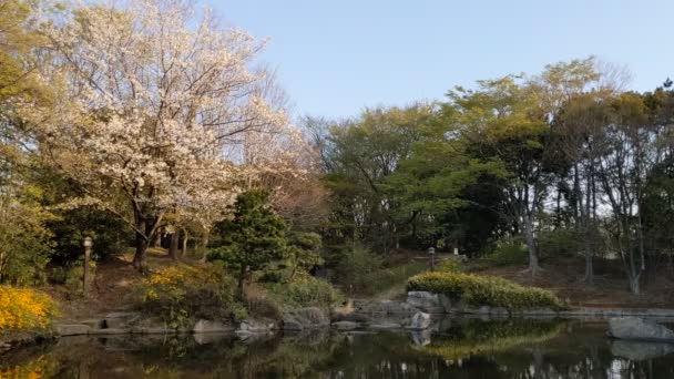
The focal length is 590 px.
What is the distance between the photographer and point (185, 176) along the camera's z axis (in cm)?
1546

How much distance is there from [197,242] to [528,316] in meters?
12.1

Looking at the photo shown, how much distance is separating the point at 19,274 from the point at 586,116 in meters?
18.6

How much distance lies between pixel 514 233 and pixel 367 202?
749 centimetres

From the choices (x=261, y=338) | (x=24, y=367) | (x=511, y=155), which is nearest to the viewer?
(x=24, y=367)

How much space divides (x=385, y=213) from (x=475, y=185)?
547 centimetres

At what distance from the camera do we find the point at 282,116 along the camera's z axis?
1677 cm

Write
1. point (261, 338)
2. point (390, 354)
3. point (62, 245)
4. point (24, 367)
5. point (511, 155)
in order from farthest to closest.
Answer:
point (511, 155) > point (62, 245) > point (261, 338) > point (390, 354) > point (24, 367)

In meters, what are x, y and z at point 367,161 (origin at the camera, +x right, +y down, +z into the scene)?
(1.58, -1.46, 30.69)

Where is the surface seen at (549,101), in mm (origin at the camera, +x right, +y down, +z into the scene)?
(8943, -3713, 24953)

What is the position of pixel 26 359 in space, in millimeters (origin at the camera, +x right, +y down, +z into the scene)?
(-5196, 2843, 9898)

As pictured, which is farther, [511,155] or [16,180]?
[511,155]

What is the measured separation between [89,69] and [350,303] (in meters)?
10.3

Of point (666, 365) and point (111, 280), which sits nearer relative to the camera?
point (666, 365)

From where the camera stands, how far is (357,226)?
30109 millimetres

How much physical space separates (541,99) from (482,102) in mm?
2457

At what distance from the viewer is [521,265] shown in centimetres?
2553

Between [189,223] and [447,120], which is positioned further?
[447,120]

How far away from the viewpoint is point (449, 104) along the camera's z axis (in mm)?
27594

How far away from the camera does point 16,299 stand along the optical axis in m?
11.0

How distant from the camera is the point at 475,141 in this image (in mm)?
25953

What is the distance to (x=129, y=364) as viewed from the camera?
31.3 ft

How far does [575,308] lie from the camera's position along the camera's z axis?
1941 centimetres
